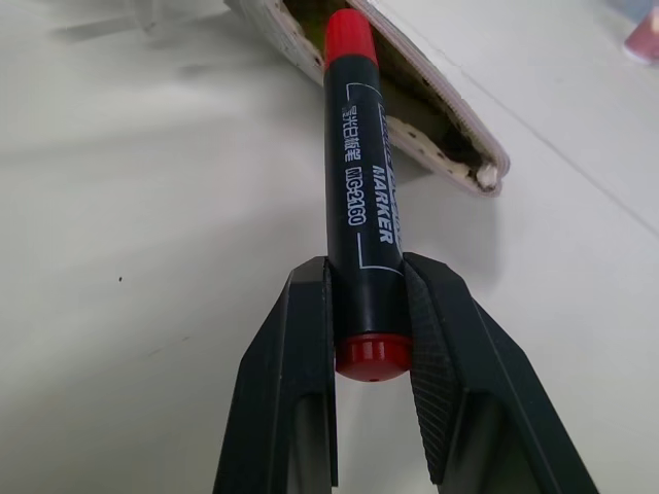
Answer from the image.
Would you say the red marker at (361, 206) sits under 5 centimetres away from the camera?
A. No
B. Yes
A. No
Do you think the point at (635, 221) or the point at (371, 340) is closer to the camera?
A. the point at (371, 340)
B. the point at (635, 221)
A. the point at (371, 340)
Distance of the point at (298, 353) from camera < 10 centimetres?
A. Yes
B. No
A. Yes
What's the distance to the point at (369, 330) from the camera position?
A. 8 centimetres
B. 5 centimetres
C. 12 centimetres
D. 19 centimetres
A. 8 centimetres
